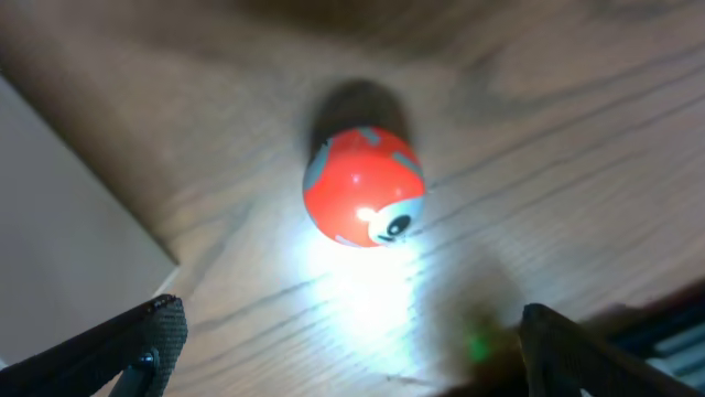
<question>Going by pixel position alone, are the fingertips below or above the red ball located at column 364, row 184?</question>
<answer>below</answer>
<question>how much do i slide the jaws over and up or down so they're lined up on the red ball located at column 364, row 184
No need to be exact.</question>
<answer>6mm to the right, 12mm up</answer>
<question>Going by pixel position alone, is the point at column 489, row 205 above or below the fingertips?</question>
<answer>above</answer>
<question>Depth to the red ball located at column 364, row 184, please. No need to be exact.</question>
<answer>approximately 154mm</answer>
